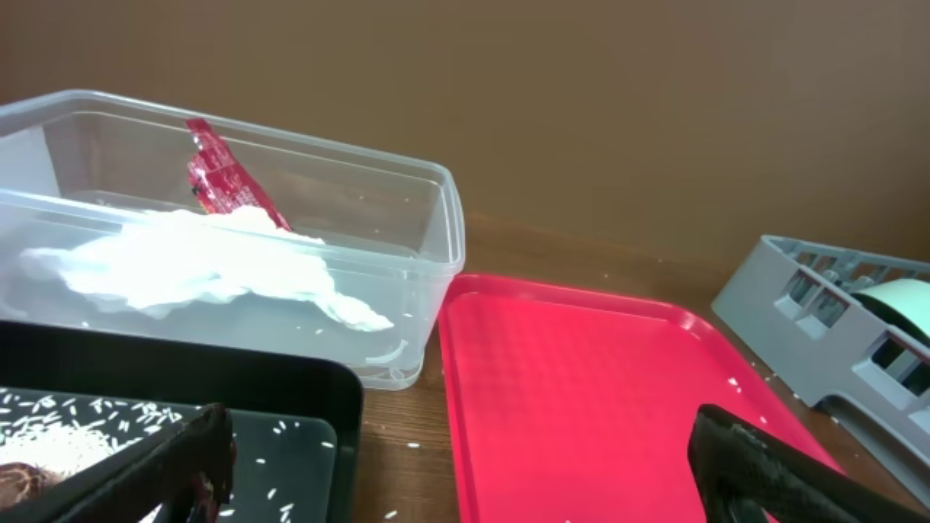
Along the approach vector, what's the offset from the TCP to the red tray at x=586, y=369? 9.7 inches.
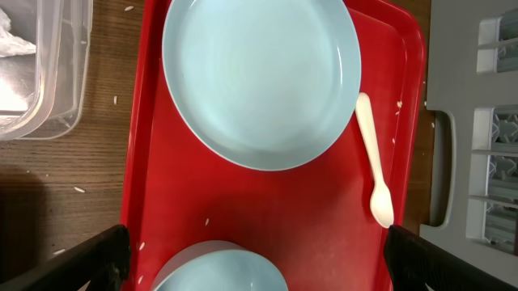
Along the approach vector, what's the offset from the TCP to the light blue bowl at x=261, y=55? 7.0 inches.
